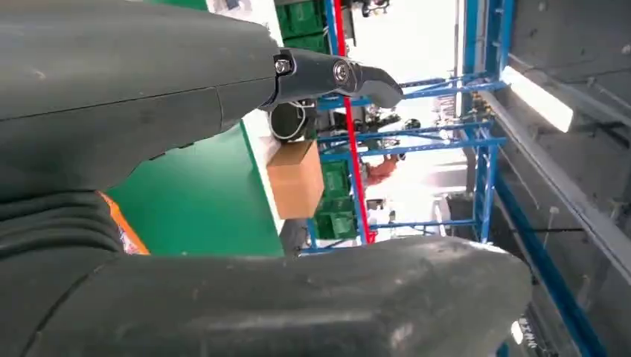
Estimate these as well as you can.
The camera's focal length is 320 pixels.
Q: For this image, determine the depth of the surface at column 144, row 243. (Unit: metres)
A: 0.496
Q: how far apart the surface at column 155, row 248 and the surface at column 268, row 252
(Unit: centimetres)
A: 50.4
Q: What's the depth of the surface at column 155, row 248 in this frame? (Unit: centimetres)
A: 51.8
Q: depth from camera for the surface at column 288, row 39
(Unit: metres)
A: 2.275
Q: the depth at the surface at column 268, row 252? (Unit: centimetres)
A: 99.7
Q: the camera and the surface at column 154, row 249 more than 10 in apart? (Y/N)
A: Y
